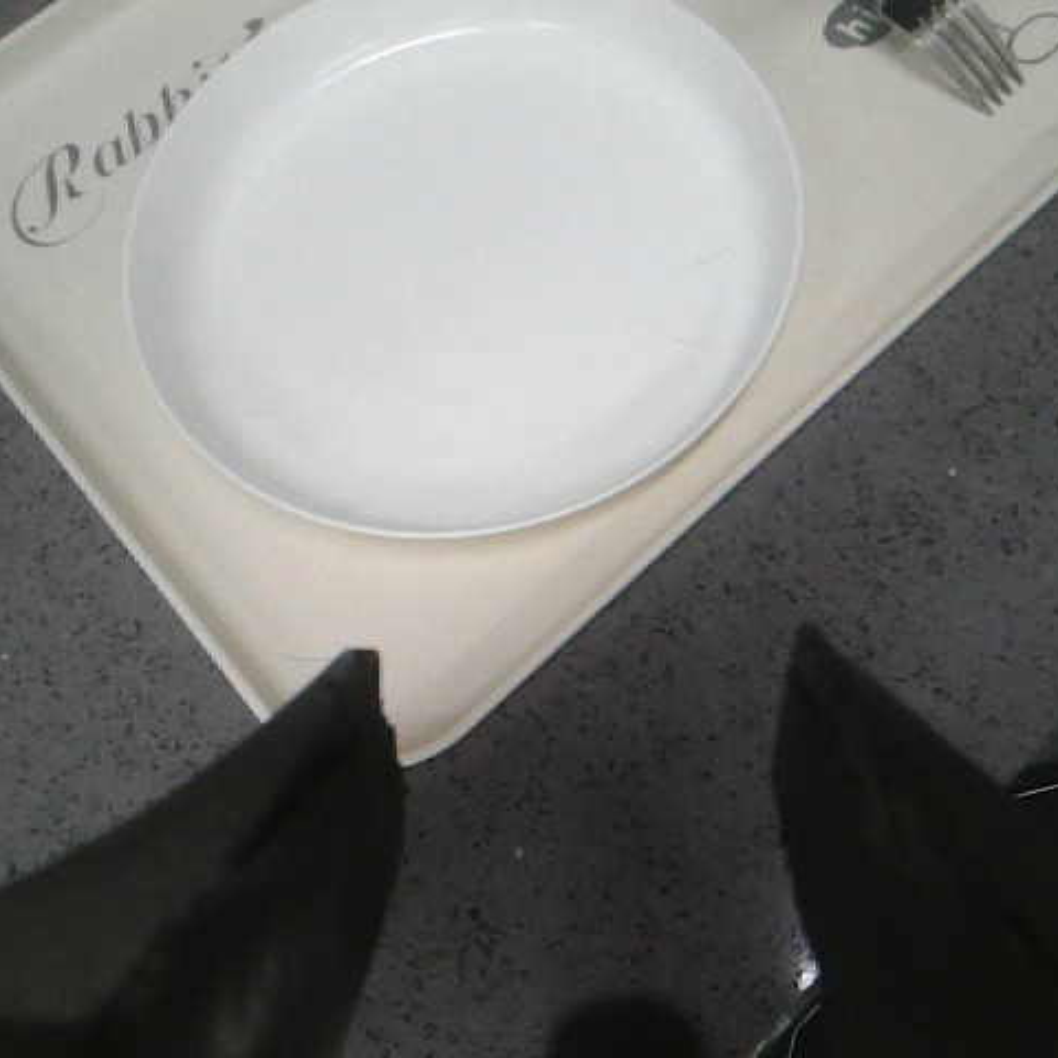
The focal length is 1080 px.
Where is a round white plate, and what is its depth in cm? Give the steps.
Location: (466, 252)
Opposite edges: (126, 267), (796, 267)
Size in pixels = 796 - 126 = 670 px
Real size ≈ 18.3 cm
Depth = focal length · real size / size in pixels = 1080 · 18.3 / 670 = 29.5 cm
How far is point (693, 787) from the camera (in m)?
0.254
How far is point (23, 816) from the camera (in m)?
0.266
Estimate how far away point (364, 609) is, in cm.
27.7
